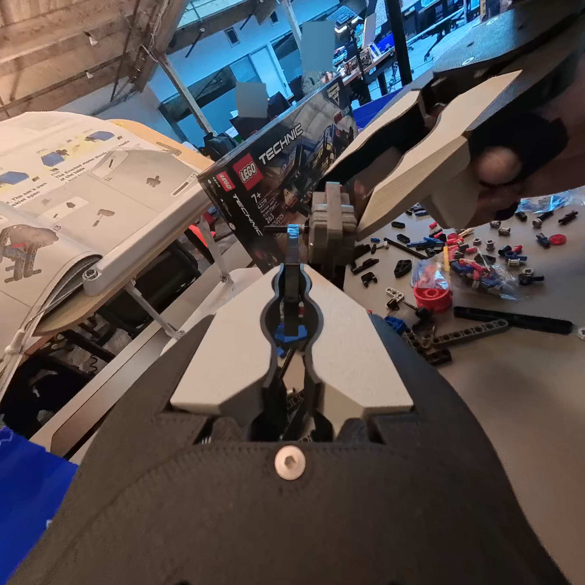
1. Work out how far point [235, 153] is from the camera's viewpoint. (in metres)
0.271 m
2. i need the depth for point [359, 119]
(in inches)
24.0 in
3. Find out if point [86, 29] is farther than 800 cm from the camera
no
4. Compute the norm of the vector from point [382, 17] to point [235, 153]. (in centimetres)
533.4 cm
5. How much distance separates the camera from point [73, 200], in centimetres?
29.9 cm
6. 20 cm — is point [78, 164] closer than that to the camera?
no
